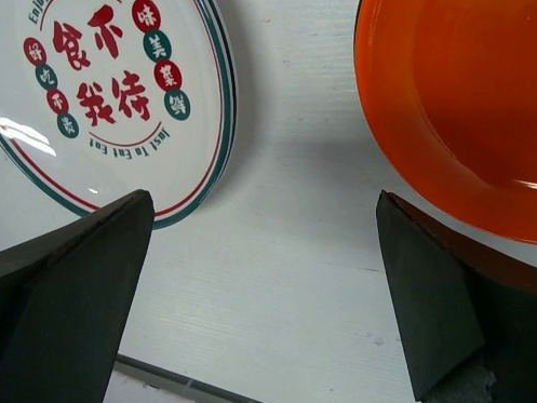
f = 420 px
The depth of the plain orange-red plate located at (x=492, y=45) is 16.5 centimeters.
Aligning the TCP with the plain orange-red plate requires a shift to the right.
